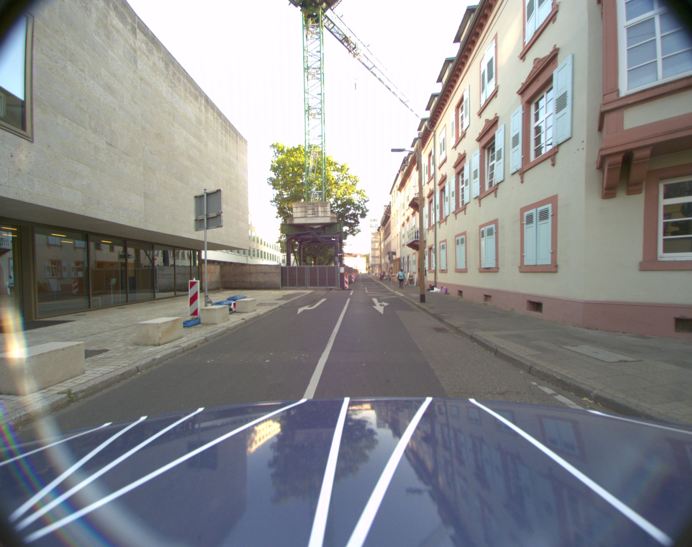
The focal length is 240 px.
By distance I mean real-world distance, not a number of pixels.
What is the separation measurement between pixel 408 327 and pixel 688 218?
8826 millimetres

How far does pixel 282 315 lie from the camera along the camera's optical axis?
940cm

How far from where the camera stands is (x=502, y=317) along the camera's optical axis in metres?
7.63

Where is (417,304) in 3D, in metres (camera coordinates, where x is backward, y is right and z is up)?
(-11.16, 3.23, -1.30)

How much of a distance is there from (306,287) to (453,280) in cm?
1160

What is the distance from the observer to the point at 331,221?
24.7 m

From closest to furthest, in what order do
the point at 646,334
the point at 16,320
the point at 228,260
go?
the point at 646,334 < the point at 16,320 < the point at 228,260

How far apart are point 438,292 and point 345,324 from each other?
9651mm

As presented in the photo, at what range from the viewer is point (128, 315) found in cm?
905

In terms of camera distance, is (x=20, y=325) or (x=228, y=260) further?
(x=228, y=260)

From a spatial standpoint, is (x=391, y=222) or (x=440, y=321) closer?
(x=440, y=321)

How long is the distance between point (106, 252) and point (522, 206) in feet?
134

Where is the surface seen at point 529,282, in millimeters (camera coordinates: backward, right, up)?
(-7275, 5446, -181)

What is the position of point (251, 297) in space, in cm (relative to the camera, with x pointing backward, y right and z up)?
(-1500, -589, -132)

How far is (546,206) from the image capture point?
6.53 metres

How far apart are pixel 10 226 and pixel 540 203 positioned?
14701 millimetres

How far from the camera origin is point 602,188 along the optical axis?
519cm

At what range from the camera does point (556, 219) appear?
622cm

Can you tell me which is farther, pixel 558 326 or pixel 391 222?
pixel 391 222

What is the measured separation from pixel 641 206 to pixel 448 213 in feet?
30.1

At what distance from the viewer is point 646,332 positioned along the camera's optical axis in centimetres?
483

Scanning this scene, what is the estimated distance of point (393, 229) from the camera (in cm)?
3828

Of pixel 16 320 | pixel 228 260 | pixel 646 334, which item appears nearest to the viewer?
pixel 646 334
